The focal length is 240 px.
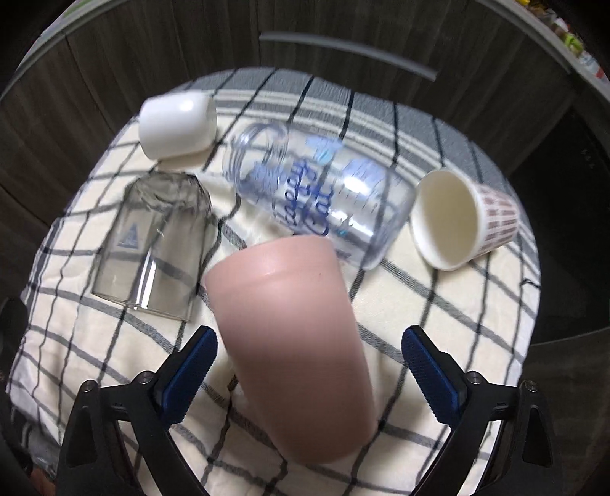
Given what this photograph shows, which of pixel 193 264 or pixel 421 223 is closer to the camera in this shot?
pixel 193 264

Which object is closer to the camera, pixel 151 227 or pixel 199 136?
pixel 151 227

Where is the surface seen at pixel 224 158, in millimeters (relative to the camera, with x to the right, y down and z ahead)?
(-59, -73, 146)

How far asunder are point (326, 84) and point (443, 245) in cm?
27.4

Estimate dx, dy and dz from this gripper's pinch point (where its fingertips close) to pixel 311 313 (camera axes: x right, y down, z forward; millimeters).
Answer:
(0, -15, -34)

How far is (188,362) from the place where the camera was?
82mm

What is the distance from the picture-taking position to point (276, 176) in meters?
0.128

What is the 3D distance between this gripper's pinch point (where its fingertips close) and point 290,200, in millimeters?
73

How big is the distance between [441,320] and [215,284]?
0.540 ft

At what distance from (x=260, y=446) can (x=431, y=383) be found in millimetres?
121

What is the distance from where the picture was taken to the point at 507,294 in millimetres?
172

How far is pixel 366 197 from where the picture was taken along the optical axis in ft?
0.389

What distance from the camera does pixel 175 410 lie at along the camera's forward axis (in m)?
0.065

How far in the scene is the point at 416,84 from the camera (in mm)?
519

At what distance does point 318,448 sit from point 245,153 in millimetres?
169

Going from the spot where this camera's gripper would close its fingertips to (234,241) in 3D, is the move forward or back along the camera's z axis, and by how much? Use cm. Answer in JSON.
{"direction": "forward", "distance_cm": 4.6}

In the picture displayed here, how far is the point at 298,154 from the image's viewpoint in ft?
0.408

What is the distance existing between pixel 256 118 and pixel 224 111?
0.051 m

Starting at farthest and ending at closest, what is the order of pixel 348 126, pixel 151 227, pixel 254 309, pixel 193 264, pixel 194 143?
pixel 348 126, pixel 194 143, pixel 193 264, pixel 151 227, pixel 254 309

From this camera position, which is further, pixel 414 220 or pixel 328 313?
pixel 414 220

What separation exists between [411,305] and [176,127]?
246mm

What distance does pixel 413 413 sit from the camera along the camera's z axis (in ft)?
0.448

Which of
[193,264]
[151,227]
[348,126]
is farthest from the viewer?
[348,126]

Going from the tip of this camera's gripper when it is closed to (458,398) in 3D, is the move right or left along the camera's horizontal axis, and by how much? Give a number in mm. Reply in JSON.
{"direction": "right", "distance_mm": 51}

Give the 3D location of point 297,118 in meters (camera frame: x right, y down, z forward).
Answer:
(-0.012, -0.163, 0.230)

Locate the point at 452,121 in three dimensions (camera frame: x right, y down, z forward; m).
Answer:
(0.479, -0.471, 0.571)

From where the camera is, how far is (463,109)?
50.9 centimetres
